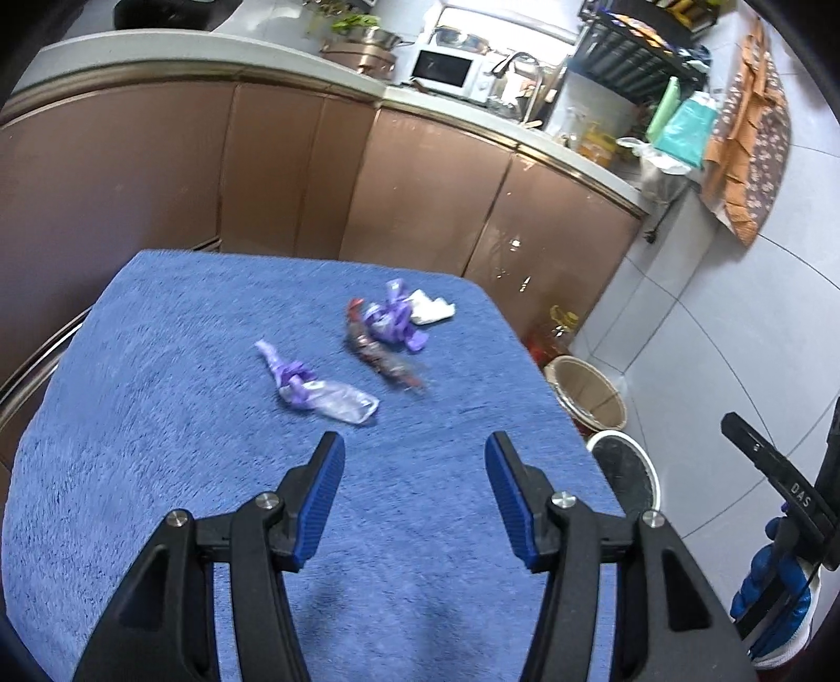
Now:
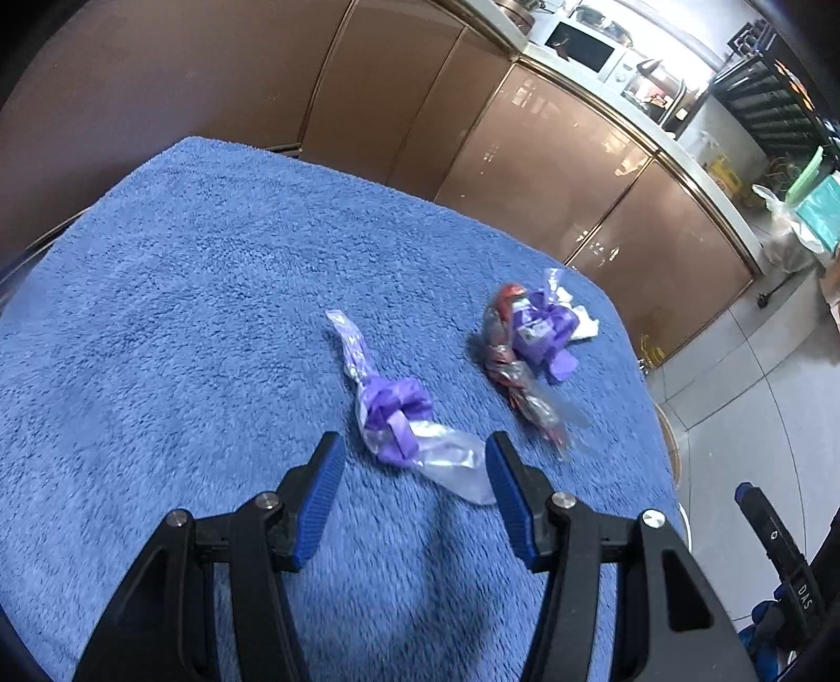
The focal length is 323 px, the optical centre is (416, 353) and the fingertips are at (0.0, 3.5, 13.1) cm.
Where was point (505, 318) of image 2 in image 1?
[355, 319]
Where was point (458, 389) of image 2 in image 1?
[339, 368]
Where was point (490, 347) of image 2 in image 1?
[353, 340]
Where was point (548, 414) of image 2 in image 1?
[396, 367]
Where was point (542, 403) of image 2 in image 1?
[393, 363]
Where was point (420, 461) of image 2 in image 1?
[312, 402]
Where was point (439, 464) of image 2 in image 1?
[325, 402]
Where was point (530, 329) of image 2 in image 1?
[379, 322]
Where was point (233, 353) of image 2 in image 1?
[211, 375]
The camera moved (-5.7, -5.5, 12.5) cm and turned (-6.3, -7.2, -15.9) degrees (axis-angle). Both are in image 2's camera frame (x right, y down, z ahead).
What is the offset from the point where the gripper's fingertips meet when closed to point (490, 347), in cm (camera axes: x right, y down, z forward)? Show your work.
Same point in image 1: (353, 340)
Lens distortion: small
Corrected for the turn = (353, 340) rotated by (6.3, 7.2, 15.9) degrees = (404, 294)
Disparity in x = 404 - 490 = -86 px
Pixels from centre = 404 - 416 = -12 px
Depth = (focal length * move right - pixels from centre * move ahead) / disparity = (323 * (-5.7) - (-12) * 12.5) / (-86) = (-1841.1 - (-150)) / (-86) = -1691.1 / (-86) = 19.7 cm
Right of the camera = (x - centre x) * depth / focal length = (490 - 416) * 19.7 / 323 = 4.5 cm
Down from the camera = (y - centre y) * depth / focal length = (347 - 353) * 19.7 / 323 = -0.4 cm
Offset = (right, down, depth) - fingertips = (4.5, -0.4, 19.7) - (0.0, 3.5, 13.1) = (4.5, -3.9, 6.6) cm
Between the fingers? no
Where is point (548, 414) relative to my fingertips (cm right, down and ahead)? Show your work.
Same point in image 1: (396, 367)
Lens distortion: too large to triangulate
Estimated depth: about 17.5 cm
Right of the camera: about 7.7 cm
Down from the camera: about 3.6 cm
Offset = (right, down, depth) - fingertips = (7.7, 3.6, 17.5) - (0.0, 3.5, 13.1) = (7.7, 0.1, 4.4) cm
Between the fingers? no
